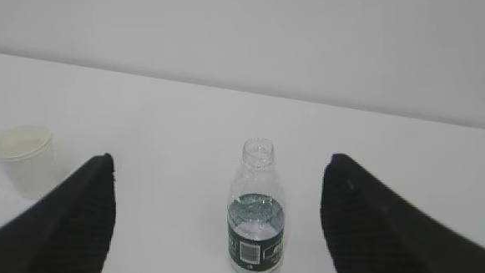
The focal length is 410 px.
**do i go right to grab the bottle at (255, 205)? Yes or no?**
Yes.

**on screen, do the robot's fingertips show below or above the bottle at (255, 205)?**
Above.

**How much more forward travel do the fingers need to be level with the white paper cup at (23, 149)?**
31.2 cm.

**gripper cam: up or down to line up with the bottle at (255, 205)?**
Down.

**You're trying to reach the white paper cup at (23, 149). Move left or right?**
Left.

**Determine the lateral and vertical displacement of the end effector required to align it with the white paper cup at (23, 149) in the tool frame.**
21.9 cm left, 19.7 cm down.

